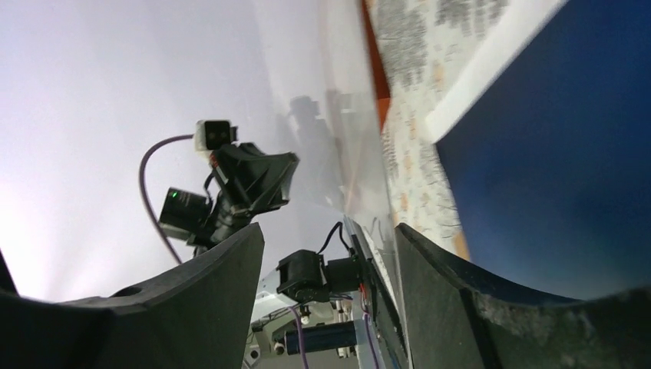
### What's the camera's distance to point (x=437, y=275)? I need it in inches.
Approximately 3.3 in

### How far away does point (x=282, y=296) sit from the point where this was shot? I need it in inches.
Approximately 22.7 in

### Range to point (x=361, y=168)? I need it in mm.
Approximately 531 mm

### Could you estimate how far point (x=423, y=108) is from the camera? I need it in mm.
Approximately 232 mm

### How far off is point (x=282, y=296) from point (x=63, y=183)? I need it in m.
Approximately 0.668 m

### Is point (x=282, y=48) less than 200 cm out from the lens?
Yep

